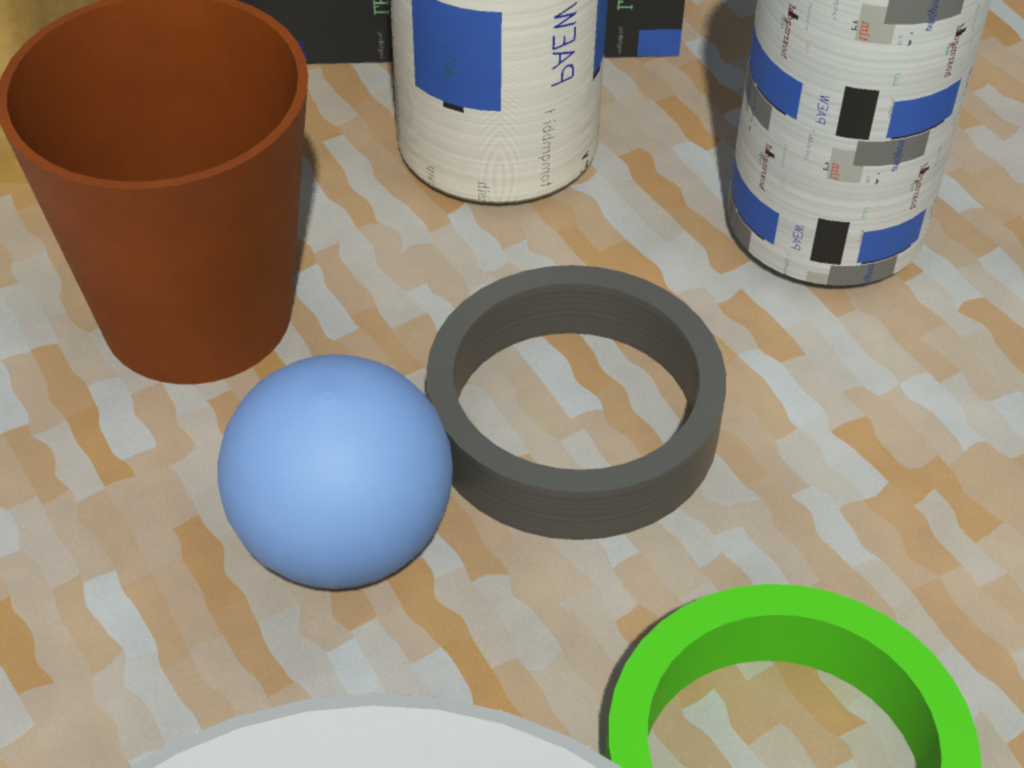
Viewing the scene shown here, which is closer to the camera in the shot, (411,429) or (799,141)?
(411,429)

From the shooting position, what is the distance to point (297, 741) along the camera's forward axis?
0.369m

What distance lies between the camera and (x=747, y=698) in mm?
472

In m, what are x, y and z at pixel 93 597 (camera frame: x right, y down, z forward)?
(-0.122, 0.062, 0.492)

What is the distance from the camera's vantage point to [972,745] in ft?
1.433

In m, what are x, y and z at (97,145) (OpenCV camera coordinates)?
(-0.133, -0.076, 0.539)

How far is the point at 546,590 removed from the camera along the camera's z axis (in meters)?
0.495

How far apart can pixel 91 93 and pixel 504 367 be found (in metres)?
0.157

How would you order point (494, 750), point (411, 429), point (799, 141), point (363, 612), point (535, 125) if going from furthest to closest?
point (535, 125) > point (799, 141) > point (363, 612) > point (411, 429) > point (494, 750)

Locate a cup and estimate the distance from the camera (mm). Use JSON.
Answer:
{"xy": [162, 116], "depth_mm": 546}

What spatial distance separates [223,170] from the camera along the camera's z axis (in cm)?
46.8

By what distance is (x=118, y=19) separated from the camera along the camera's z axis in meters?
0.520

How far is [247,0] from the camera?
2.060 feet

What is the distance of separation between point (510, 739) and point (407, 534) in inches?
4.28

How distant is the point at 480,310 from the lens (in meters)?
0.535

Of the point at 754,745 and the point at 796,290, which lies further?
the point at 796,290

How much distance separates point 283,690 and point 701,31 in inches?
12.98

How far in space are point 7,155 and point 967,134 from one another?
35.1 centimetres
